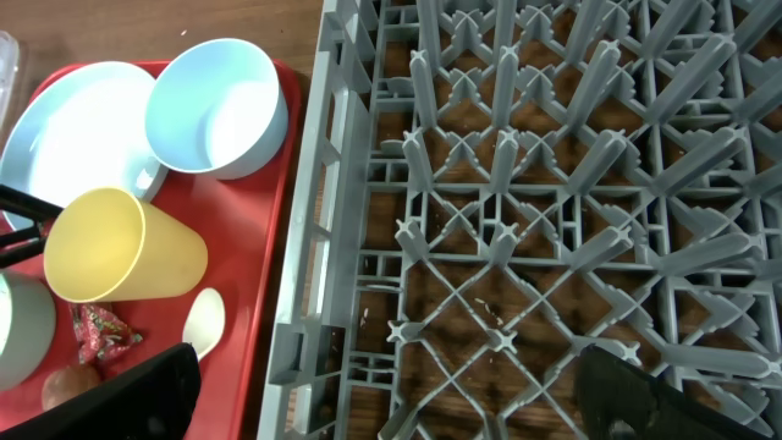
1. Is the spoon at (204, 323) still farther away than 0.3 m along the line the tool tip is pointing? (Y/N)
N
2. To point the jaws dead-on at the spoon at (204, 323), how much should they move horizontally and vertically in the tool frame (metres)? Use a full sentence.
The sideways and vertical offset from the gripper's axis to the spoon at (204, 323) is 0.146 m to the left and 0.135 m down.
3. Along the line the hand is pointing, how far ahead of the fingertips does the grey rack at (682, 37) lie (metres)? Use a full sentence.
In the pointing direction, the distance still to close between the jaws and the grey rack at (682, 37) is 0.243 m.
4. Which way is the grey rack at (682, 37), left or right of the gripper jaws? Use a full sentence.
Compared with the jaws, the grey rack at (682, 37) is off to the right.
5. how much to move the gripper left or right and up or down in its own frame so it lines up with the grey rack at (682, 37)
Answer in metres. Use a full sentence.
The sideways and vertical offset from the gripper's axis to the grey rack at (682, 37) is 0.212 m to the right and 0.073 m up.
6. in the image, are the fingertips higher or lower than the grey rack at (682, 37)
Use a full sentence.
In the image, the fingertips appear lower than the grey rack at (682, 37).
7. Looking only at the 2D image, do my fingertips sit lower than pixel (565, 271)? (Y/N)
Y.
